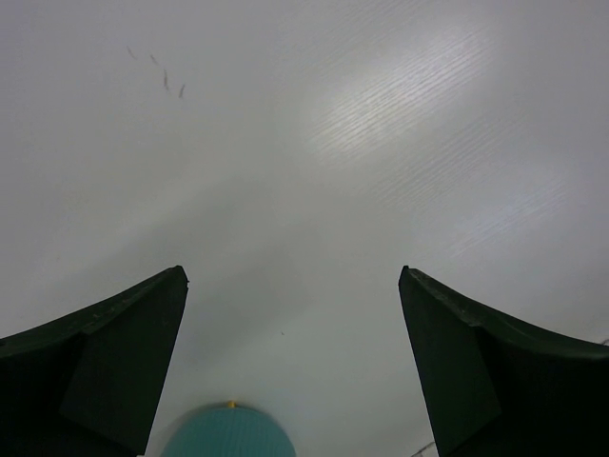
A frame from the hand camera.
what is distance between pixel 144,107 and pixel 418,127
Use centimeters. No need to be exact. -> 26
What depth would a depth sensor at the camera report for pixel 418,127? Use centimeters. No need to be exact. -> 36
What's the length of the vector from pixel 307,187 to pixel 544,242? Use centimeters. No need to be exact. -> 26
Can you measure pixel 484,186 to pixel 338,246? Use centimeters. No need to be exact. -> 16
